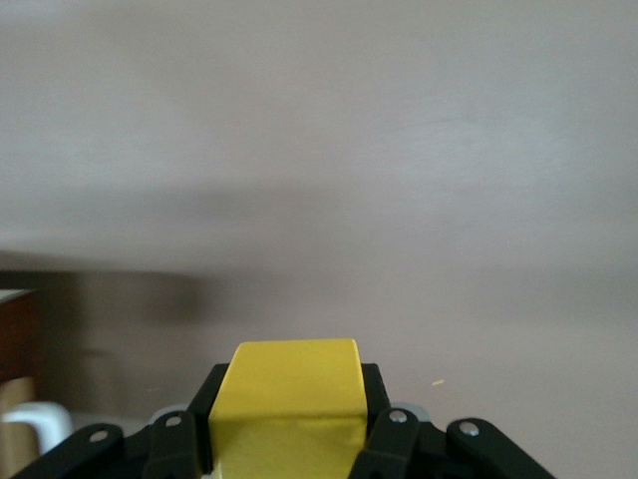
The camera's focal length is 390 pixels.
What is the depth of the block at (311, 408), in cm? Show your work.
Real span ~ 4.8 cm
Opposite edges: (211, 408), (367, 408)
Apparent span = 367 - 211 = 156 px
Distance = focal length * real span / apparent span = 390 * 4.8 / 156 = 12.0 cm
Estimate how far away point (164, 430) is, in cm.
10.9
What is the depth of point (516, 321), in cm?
39.2
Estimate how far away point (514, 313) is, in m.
0.390
